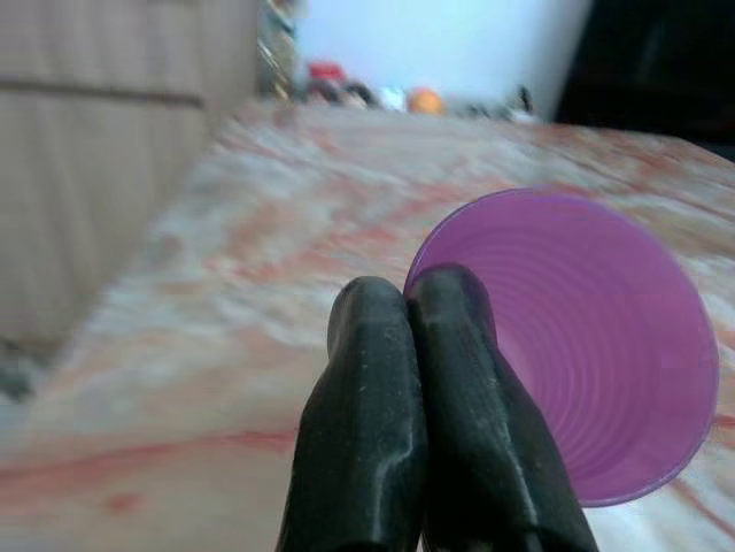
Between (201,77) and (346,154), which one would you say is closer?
(346,154)

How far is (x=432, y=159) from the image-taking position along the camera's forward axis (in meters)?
0.63

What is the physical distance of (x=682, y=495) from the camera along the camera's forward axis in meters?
0.23

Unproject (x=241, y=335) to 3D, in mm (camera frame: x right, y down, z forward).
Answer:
(-81, 37, 295)

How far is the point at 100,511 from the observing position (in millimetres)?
197

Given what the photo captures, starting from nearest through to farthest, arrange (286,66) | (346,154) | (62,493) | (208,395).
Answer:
(62,493) < (208,395) < (346,154) < (286,66)

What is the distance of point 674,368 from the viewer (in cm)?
11.5

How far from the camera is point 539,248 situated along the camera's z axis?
13.5cm

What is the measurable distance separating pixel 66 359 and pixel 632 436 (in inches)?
11.20

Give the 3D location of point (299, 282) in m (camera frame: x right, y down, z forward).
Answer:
(-0.053, 0.005, 0.349)

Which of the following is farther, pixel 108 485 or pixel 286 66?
pixel 286 66

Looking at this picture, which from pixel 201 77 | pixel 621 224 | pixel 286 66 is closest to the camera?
pixel 621 224

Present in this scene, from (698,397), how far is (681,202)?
1.919 feet

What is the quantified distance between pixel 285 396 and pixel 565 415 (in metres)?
0.16

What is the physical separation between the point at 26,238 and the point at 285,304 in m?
0.88

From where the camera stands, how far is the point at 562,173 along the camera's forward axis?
0.64 m

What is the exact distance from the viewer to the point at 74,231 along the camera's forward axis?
0.93 metres

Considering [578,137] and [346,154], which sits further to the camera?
[578,137]

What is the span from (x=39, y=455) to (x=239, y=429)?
0.295 feet

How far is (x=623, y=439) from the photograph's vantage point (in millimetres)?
119

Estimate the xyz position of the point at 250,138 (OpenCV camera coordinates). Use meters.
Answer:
(-0.160, -0.184, 0.621)

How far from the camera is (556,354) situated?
146 millimetres

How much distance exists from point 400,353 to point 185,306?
0.28 meters
